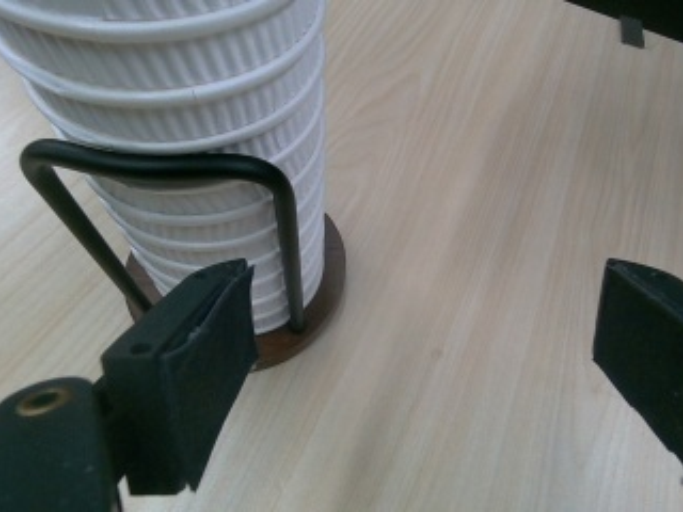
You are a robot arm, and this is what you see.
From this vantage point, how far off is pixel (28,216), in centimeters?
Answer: 25.5 centimeters
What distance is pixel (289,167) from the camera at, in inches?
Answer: 5.5 inches
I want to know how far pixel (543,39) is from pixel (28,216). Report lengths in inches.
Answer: 16.0 inches
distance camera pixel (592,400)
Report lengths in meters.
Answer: 0.220 meters
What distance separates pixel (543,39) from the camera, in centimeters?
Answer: 39.3 centimeters
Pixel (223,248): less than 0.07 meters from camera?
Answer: no
